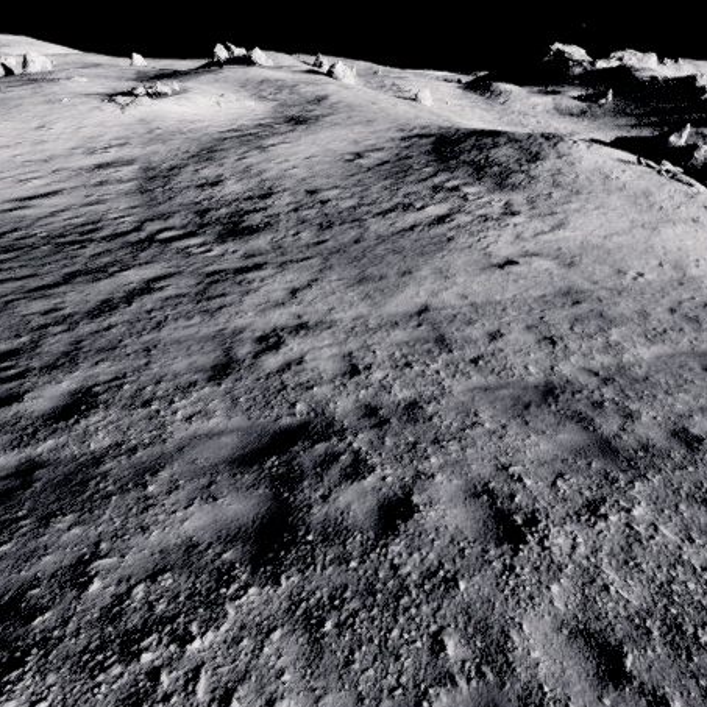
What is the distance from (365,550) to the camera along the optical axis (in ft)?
14.5

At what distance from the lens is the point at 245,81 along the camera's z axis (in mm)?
58858

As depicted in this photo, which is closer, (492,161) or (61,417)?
(61,417)

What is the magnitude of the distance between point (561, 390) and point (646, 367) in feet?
7.16

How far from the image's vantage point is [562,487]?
5.31m

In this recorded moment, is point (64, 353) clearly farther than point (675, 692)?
Yes

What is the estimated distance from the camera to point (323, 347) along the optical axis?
9.18m

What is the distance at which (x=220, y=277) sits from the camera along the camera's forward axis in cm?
1315

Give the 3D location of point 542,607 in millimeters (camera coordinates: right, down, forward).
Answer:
(1422, 1897, 3785)

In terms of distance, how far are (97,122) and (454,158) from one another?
24.1 metres

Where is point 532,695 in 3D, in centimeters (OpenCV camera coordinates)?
(111, 210, 315)

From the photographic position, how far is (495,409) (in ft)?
23.5

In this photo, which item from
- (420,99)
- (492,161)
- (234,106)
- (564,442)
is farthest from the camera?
(420,99)

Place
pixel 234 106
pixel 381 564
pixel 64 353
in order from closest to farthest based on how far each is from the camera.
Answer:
pixel 381 564 < pixel 64 353 < pixel 234 106

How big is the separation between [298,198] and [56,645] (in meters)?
20.2

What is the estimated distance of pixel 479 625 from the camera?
12.0 ft

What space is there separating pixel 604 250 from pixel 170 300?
13062 mm

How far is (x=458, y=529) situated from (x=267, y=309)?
7.42 metres

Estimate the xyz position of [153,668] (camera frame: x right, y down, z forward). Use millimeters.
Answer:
(-1265, 2000, 3332)

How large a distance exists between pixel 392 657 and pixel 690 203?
79.8 ft

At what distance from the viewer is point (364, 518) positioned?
482 centimetres

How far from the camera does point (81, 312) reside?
10.7 m

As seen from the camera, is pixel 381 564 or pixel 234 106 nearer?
pixel 381 564
